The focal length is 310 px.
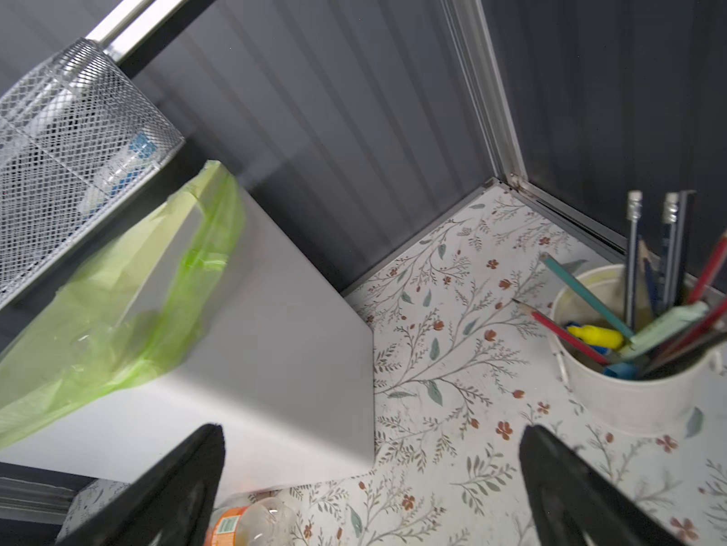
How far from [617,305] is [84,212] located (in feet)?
1.858

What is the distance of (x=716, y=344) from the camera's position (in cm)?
17.8

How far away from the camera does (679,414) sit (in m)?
0.231

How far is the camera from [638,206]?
0.216 m

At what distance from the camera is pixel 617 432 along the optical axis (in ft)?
0.891

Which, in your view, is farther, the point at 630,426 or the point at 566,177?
the point at 566,177

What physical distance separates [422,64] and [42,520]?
1172mm

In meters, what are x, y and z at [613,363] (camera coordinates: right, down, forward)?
(0.203, 0.068, 0.242)

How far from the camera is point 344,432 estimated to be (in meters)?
0.339

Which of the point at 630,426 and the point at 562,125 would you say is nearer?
the point at 630,426

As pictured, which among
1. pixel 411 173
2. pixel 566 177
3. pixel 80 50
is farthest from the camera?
pixel 411 173

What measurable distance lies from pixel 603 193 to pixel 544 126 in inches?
4.55

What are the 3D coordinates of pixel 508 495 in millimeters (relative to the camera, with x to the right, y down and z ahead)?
(139, 198, 291)

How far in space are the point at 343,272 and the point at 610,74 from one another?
0.468 meters

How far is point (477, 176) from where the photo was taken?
574 mm

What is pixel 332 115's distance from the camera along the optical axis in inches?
17.73

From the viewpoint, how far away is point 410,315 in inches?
18.83

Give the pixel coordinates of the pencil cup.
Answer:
(632, 378)
